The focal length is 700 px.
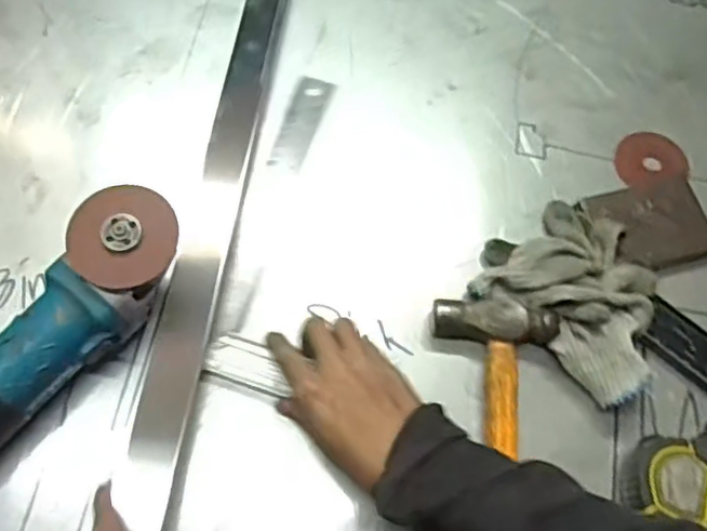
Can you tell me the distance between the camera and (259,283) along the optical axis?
58.9 cm

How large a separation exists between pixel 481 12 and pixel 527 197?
20.9 centimetres

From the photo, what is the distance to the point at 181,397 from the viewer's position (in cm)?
52.4

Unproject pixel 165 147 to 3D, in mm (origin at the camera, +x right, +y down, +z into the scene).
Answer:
(-166, -104, 606)

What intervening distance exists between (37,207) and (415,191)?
33.6 centimetres

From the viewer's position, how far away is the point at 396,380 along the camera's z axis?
1.653 ft

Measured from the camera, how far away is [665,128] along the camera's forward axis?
67.9cm

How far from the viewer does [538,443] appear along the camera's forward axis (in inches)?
21.30

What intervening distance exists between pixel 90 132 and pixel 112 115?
1.04 inches

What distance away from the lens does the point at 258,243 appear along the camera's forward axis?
60.6 cm

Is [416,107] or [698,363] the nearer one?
[698,363]

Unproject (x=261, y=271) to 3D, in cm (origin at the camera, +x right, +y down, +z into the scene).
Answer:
(-8.0, 0.6, 59.4)

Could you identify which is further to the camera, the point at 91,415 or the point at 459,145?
the point at 459,145

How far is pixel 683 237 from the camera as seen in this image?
0.619 m

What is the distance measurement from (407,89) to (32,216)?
363 millimetres

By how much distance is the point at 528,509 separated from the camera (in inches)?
16.15

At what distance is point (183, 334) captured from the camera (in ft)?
1.742

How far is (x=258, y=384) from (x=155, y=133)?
0.808ft

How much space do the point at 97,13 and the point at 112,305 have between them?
1.107 feet

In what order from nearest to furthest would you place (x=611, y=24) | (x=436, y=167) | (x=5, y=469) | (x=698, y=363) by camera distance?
(x=5, y=469) < (x=698, y=363) < (x=436, y=167) < (x=611, y=24)

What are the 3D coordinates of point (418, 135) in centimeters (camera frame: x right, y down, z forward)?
(6.1, -12.3, 66.4)

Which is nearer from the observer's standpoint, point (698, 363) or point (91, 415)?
point (91, 415)

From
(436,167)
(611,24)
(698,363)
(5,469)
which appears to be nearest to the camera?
(5,469)
